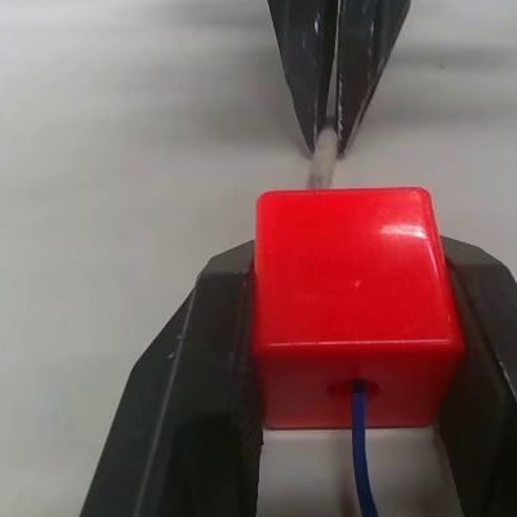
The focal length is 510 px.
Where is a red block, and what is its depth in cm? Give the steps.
Pixel: (353, 297)
Opposite edges: (255, 310), (454, 306)
Size in the image = √((454 − 255)² + (310 − 306)²) = 199 px
Actual size ≈ 2.8 cm
Distance = focal length × actual size / size in the image = 510 × 2.8 / 199 = 7.2 cm
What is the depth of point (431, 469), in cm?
8.2
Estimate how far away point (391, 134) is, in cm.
12.6
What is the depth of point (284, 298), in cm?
7.2
